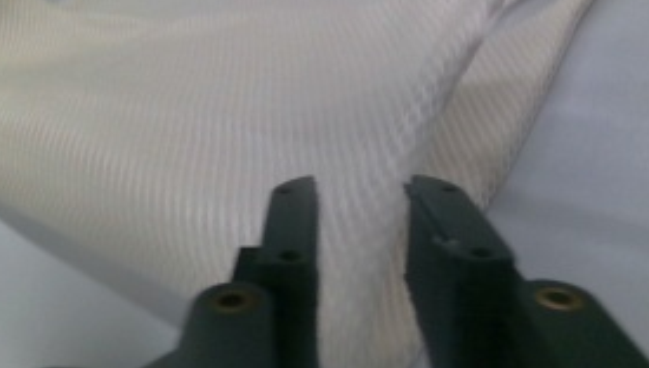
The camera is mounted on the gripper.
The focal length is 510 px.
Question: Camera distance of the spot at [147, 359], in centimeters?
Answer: ~18.3 centimeters

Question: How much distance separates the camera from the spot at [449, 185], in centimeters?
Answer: ~10.7 centimeters

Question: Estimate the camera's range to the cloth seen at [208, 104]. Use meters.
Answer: ~0.246 meters

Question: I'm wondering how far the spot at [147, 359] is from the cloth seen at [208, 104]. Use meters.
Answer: ~0.120 meters

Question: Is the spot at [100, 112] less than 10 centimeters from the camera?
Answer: no

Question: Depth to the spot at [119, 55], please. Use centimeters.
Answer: ~31.3 centimeters

